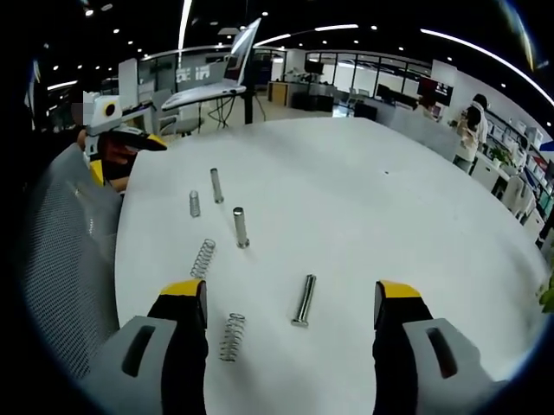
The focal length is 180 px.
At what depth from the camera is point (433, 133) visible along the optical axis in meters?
0.699

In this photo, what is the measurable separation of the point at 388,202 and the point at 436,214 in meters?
0.135

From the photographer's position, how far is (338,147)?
51.9 cm

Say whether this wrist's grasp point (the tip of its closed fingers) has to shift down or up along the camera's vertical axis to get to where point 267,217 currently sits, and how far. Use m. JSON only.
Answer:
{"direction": "up", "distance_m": 0.042}

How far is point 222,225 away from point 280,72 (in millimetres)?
6349

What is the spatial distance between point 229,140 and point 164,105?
9.70 inches

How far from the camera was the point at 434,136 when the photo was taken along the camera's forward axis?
2.292 ft

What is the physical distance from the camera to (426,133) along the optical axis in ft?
2.403

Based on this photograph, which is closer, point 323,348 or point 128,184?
point 323,348

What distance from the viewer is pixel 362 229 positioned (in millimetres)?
261

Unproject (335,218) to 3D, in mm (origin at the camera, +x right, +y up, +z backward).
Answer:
(79, -22, -278)

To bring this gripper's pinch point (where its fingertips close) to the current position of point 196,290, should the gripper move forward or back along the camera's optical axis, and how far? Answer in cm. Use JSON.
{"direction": "back", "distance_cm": 5.2}

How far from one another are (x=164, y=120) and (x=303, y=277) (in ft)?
7.604

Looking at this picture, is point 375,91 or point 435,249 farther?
point 375,91

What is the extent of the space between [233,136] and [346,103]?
5662 millimetres

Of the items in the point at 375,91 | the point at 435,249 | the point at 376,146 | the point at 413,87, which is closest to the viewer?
the point at 435,249

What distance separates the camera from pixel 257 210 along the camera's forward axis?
11.05 inches

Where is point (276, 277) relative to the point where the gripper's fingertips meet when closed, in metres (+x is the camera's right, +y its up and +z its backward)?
(-0.013, -0.022, -0.070)

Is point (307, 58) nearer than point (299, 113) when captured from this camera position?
No

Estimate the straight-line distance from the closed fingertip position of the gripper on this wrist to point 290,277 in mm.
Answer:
74

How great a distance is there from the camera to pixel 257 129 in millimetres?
606

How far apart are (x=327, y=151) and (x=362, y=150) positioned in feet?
0.452

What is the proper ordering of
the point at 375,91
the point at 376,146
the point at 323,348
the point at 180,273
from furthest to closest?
the point at 375,91, the point at 376,146, the point at 180,273, the point at 323,348

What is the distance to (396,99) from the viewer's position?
3.843m

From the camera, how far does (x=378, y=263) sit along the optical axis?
21.3 centimetres

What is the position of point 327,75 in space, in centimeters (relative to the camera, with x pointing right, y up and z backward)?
(143.7, 428.5, -492.5)

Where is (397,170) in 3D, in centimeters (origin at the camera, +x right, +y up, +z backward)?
(31.7, 9.3, -44.0)
